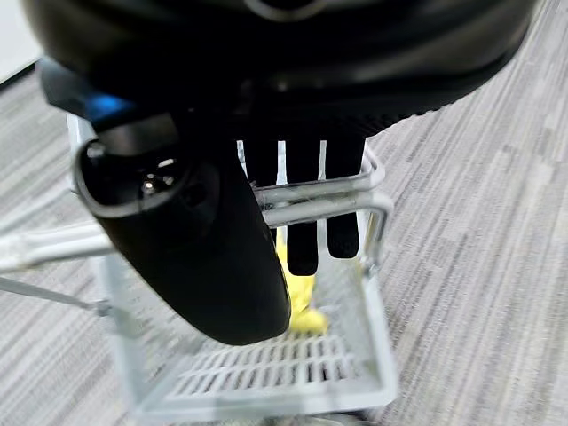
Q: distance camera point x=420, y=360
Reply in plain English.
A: It's 54.9 cm away.
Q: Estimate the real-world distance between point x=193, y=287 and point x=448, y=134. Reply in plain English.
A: About 103.7 cm, straight-line.
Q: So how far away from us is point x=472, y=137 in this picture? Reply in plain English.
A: 85.6 cm from the camera.
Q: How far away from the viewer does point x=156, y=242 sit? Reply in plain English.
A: Roughly 5.5 cm from the viewpoint.
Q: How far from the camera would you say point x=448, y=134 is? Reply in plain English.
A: The depth is 87.6 cm.
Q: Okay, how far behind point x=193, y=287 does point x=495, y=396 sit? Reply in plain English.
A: Just about 43.4 cm.
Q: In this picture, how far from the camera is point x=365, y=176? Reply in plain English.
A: It's 9.7 cm away.
